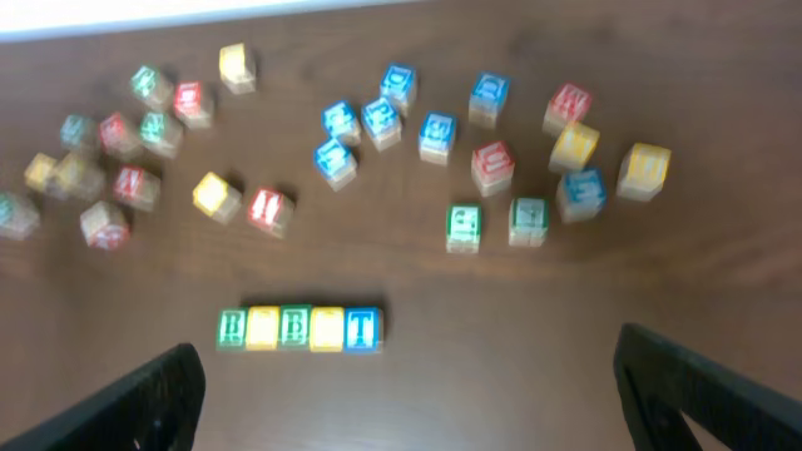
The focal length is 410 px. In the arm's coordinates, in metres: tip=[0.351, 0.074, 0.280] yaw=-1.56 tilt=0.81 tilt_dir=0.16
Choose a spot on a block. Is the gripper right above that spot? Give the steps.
Block: at (327, 332)
Going straight down, the gripper lands at: (448, 379)
Gap right in the picture ≈ -0.103 m
Gap up in the picture ≈ 0.038 m
Picture right, in the arm's axes = (cos(yaw), sin(yaw)) = (cos(-1.56), sin(-1.56)) = (0.011, -1.000)
Picture up, in the arm's axes = (-sin(yaw), cos(yaw)) = (1.000, 0.011)
Move = gap right * picture right + gap up * picture up = -0.103 * (0.011, -1.000) + 0.038 * (1.000, 0.011) = (0.037, 0.103) m
Goal = tip + move = (0.351, 0.074) + (0.037, 0.103) = (0.388, 0.177) m
Distance to move = sqrt(0.037^2 + 0.103^2) = 0.109 m
Lined up (within 0.02 m)? 0.109 >= 0.02, so no
